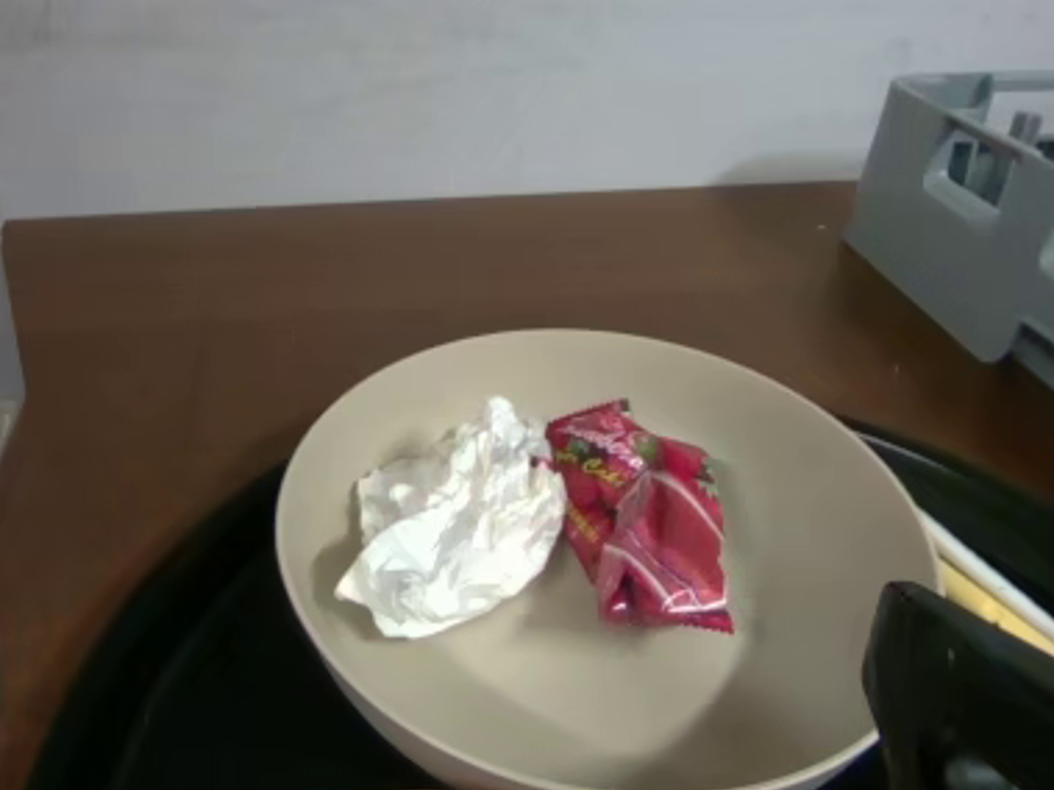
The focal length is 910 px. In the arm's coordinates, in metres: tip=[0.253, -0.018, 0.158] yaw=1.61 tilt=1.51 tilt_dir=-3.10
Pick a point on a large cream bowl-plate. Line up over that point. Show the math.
Large cream bowl-plate: pixel (802, 646)
Going straight down, the gripper lands: below the picture
Gap right in the picture: about 0.116 m
Gap up in the picture: about 0.129 m
Picture right, in the arm's axes = (cos(yaw), sin(yaw)) = (cos(1.61), sin(1.61)) = (-0.039, 0.999)
Picture up, in the arm's axes = (-sin(yaw), cos(yaw)) = (-0.999, -0.039)
Move = gap right * picture right + gap up * picture up = 0.116 * (-0.039, 0.999) + 0.129 * (-0.999, -0.039) = (-0.133, 0.111) m
New position = tip + move = (0.253, -0.018) + (-0.133, 0.111) = (0.120, 0.093) m
Distance to move = sqrt((-0.133)^2 + 0.111^2) = 0.173 m
Lined up before moving (within 0.02 m)? 0.173 >= 0.02, so no
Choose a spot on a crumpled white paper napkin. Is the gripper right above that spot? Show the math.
Crumpled white paper napkin: pixel (449, 527)
Going straight down, the gripper lands: below the picture
Gap right in the picture: about 0.005 m
Gap up in the picture: about 0.147 m
Picture right, in the arm's axes = (cos(yaw), sin(yaw)) = (cos(1.61), sin(1.61)) = (-0.039, 0.999)
Picture up, in the arm's axes = (-sin(yaw), cos(yaw)) = (-0.999, -0.039)
Move = gap right * picture right + gap up * picture up = 0.005 * (-0.039, 0.999) + 0.147 * (-0.999, -0.039) = (-0.147, -0.001) m
New position = tip + move = (0.253, -0.018) + (-0.147, -0.001) = (0.106, -0.019) m
Distance to move = sqrt((-0.147)^2 + (-0.001)^2) = 0.147 m
Lined up (within 0.02 m)? 0.147 >= 0.02, so no
